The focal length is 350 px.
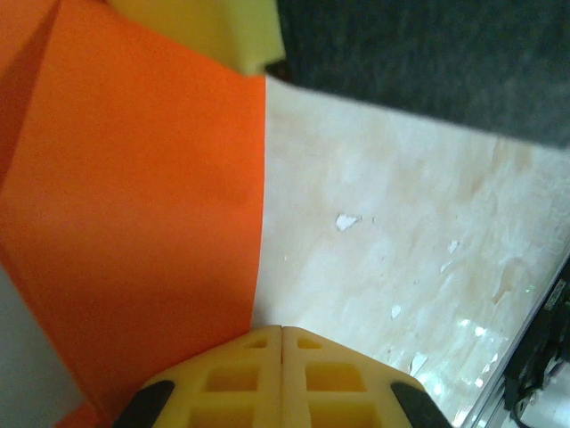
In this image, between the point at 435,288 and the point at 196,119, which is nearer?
the point at 196,119

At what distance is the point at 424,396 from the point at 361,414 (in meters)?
0.01

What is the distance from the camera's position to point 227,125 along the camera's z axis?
74 mm

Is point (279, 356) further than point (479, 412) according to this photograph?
No

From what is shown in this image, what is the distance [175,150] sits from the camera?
0.07 metres

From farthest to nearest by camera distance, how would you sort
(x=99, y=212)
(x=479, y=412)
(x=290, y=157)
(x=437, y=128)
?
1. (x=479, y=412)
2. (x=437, y=128)
3. (x=290, y=157)
4. (x=99, y=212)

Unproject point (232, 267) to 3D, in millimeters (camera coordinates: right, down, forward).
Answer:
(-11, 12, 81)

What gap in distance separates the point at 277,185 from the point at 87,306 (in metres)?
0.05

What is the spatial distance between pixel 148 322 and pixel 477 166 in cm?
15.7

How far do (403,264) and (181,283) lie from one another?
93mm

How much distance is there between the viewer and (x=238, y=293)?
84mm

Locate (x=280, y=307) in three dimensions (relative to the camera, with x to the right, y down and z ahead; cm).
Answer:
(0.0, 2.5, 9.7)

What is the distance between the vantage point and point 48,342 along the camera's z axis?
0.06 m

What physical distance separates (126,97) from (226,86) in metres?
0.02

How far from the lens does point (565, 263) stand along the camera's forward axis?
1.103ft

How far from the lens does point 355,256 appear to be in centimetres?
11.5

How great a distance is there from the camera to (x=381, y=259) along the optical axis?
125 mm

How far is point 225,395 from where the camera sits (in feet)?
0.20

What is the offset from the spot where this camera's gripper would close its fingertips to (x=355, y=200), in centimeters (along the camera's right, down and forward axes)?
(2.3, -3.9, 1.5)

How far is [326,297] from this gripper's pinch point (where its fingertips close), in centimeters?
2.3

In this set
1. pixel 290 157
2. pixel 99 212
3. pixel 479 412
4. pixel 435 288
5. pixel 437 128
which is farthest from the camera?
pixel 479 412

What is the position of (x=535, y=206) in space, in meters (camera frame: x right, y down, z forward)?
(0.175, -0.007, 0.236)

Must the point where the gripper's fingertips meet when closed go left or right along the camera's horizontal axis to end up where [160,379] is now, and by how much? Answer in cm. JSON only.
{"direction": "left", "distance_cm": 2.3}

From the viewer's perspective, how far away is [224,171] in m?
0.07

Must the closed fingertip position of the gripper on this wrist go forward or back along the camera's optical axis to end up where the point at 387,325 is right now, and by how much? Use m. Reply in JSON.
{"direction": "forward", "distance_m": 0.044}

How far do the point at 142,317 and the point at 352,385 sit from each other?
0.145 ft
